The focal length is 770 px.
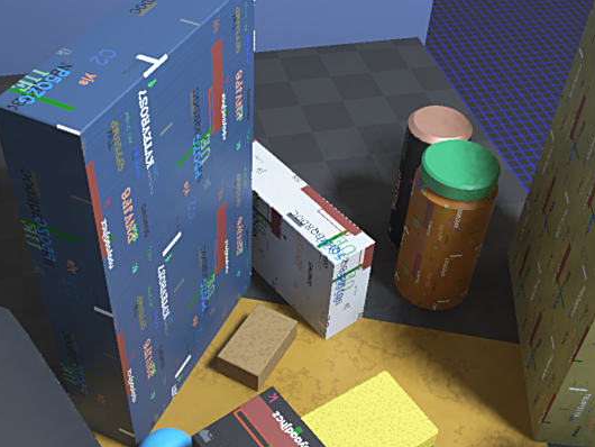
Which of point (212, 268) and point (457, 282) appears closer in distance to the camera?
point (212, 268)

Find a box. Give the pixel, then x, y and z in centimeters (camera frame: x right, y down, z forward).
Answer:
[257, 347], at (-3.1, 9.6, 59.5)

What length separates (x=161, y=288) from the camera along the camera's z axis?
0.496 metres

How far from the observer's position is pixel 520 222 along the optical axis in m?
0.678

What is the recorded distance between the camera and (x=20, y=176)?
39.7 cm

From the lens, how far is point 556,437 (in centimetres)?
56.5

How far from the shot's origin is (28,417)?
24.0 centimetres

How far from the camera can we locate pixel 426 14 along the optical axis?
97.1 centimetres

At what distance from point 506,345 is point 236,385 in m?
0.225

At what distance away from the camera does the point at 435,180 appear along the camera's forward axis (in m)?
0.571

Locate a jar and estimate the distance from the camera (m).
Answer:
(446,222), 0.585 m

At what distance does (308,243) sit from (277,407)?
0.468 feet

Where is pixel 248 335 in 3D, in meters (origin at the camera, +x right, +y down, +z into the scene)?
(-0.038, 0.087, 0.603)

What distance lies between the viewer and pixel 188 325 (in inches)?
22.13

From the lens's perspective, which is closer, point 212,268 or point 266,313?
point 212,268

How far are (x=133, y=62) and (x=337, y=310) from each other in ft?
0.941

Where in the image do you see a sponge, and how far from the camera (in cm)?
(373, 429), 54.4 cm

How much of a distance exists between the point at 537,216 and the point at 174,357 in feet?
1.015

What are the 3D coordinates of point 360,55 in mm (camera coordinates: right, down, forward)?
(78, -206, 952)
